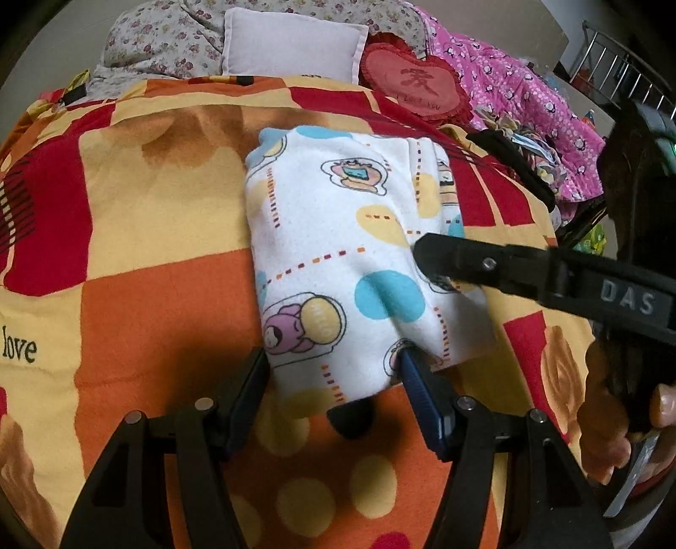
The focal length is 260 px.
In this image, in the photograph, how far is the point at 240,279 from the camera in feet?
0.50

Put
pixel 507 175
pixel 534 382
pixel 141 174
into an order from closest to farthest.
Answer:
pixel 141 174 → pixel 534 382 → pixel 507 175

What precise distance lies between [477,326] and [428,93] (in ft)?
2.54

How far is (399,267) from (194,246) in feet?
0.42

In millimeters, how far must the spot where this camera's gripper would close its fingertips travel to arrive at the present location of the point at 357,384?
27

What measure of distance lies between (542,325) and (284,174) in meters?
0.29

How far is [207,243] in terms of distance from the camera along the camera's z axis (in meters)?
0.16

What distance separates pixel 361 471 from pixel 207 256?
0.16 metres

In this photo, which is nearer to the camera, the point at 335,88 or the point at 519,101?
the point at 335,88

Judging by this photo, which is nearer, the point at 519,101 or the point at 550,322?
the point at 550,322

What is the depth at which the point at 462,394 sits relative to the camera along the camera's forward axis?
0.504 feet

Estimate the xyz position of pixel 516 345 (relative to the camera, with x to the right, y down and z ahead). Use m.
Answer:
(0.167, 0.057, 0.194)

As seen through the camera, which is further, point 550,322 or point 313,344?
point 550,322

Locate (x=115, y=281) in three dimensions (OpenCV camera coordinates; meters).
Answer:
(-0.144, -0.002, 0.125)

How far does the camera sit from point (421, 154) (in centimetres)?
14.0

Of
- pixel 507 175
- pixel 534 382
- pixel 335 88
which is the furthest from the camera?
pixel 507 175

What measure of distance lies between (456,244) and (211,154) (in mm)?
170

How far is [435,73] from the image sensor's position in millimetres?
589

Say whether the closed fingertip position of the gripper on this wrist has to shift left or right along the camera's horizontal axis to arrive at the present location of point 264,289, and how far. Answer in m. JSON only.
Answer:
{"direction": "left", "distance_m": 0.034}

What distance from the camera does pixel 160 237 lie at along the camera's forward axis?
0.15 metres

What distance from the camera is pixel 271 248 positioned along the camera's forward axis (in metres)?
0.12

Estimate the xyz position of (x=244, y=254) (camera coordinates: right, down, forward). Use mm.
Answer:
(-59, -19, 162)

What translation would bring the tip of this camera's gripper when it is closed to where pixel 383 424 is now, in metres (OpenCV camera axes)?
(0.028, 0.045, 0.000)

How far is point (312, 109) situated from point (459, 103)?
654 mm

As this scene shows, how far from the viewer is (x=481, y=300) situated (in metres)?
0.12

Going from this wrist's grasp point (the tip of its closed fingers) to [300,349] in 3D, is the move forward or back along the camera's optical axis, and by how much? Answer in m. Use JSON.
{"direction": "back", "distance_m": 0.021}

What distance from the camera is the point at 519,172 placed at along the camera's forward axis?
49.3 centimetres
